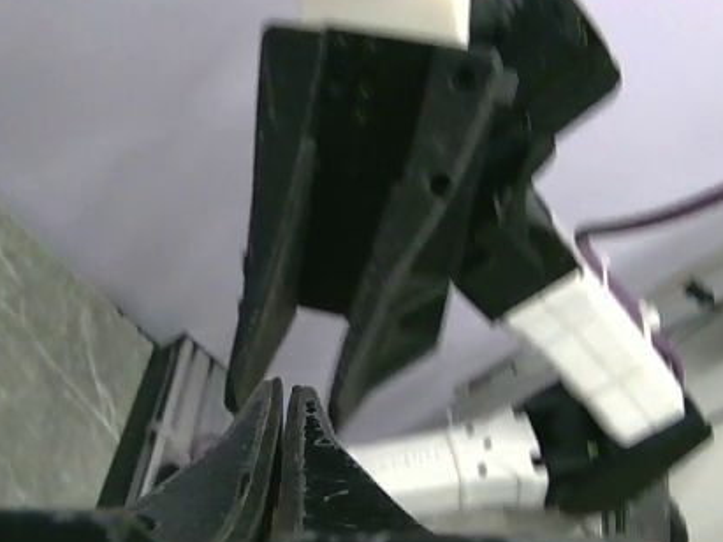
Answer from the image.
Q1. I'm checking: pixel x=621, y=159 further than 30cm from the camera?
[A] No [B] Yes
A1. [B] Yes

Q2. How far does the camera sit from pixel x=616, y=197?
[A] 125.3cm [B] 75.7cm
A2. [B] 75.7cm

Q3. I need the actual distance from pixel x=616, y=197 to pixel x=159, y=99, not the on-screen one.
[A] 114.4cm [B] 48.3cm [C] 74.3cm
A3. [B] 48.3cm

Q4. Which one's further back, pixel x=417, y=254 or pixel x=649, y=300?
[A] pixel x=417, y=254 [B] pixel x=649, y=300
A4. [B] pixel x=649, y=300

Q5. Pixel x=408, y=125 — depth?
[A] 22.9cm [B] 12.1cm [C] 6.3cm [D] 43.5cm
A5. [A] 22.9cm

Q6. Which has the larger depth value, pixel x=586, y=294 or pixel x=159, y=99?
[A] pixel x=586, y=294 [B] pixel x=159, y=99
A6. [B] pixel x=159, y=99

